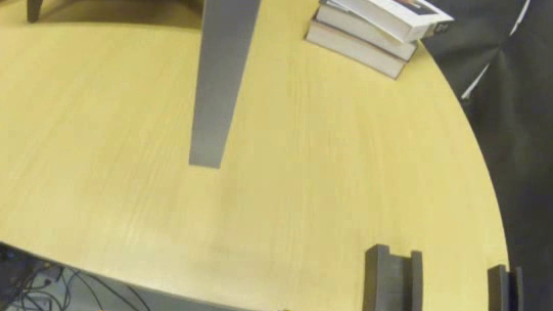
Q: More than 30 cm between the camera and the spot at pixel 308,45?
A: Yes
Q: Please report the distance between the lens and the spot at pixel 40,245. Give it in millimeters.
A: 207 mm
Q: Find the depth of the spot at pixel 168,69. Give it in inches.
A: 15.3 in
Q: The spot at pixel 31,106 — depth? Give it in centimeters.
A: 29.9 cm
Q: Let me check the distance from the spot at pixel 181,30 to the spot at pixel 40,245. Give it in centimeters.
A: 40.2 cm
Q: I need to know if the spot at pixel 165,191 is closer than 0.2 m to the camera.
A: No
